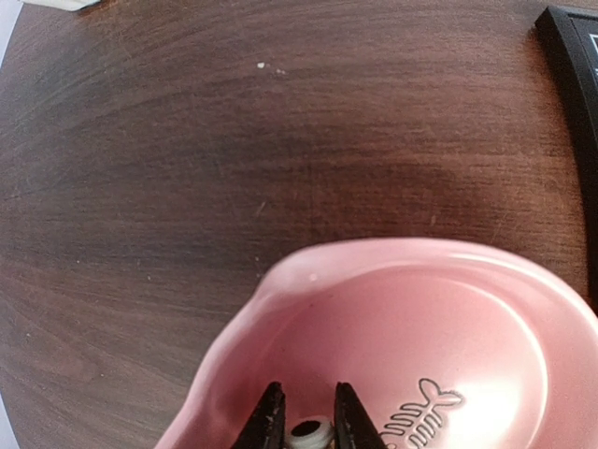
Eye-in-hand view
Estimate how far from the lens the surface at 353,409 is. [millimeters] 75
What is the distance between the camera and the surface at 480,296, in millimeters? 83
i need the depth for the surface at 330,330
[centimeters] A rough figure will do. 10
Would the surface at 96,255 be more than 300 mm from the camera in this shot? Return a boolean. False
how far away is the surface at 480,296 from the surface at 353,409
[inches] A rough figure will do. 2
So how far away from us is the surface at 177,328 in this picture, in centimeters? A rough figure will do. 12
